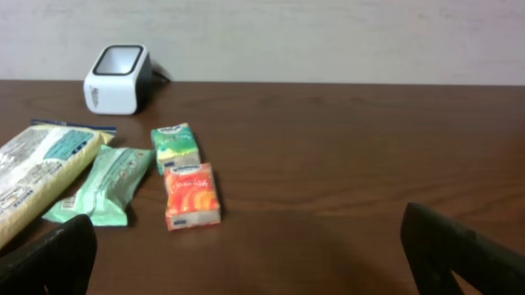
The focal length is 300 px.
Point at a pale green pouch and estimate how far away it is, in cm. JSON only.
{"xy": [101, 198], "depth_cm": 29.1}
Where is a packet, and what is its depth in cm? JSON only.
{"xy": [192, 211], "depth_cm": 28.7}
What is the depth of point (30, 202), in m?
0.290
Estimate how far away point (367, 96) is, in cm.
55.0
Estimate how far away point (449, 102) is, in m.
0.523
